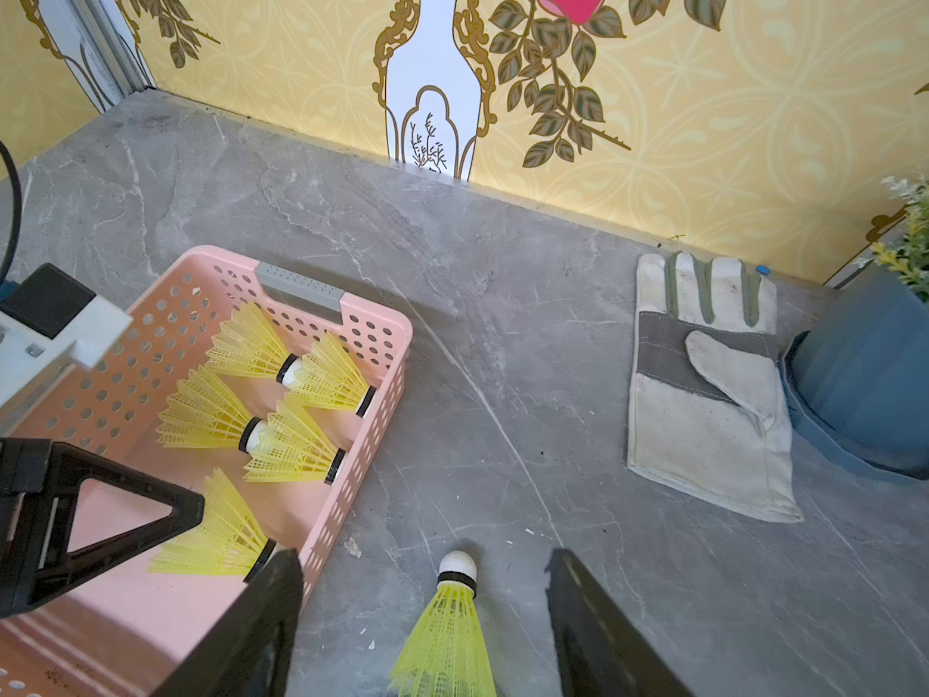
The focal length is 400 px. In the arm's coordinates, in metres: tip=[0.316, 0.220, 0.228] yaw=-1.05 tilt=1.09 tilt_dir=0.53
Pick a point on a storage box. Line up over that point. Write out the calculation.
Storage box: at (375, 329)
Going straight down, the gripper lands at: (417, 624)
Gap right in the image ≈ -0.035 m
Gap up in the image ≈ 0.177 m
Image right, in the arm's axes = (cos(yaw), sin(yaw)) = (cos(-1.05), sin(-1.05)) = (0.498, -0.867)
Image up, in the arm's axes = (-sin(yaw), cos(yaw)) = (0.867, 0.498)
Move = gap right × image right + gap up × image up = -0.035 × (0.498, -0.867) + 0.177 × (0.867, 0.498) = (0.136, 0.118) m
New position = tip + move = (0.316, 0.220) + (0.136, 0.118) = (0.452, 0.338) m
Distance to move = √(0.136² + 0.118²) = 0.180 m
Lined up before the move (within 0.02 m)? 0.180 ≥ 0.02, so no
